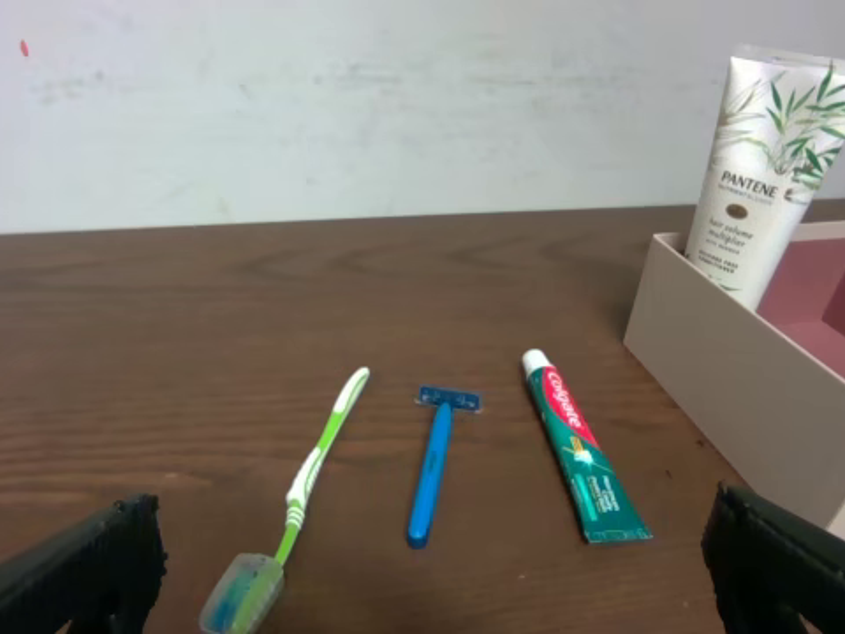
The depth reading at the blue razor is fourteen inches.
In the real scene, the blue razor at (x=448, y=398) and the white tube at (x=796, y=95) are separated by ten inches, point to point.
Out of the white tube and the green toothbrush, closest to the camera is the green toothbrush.
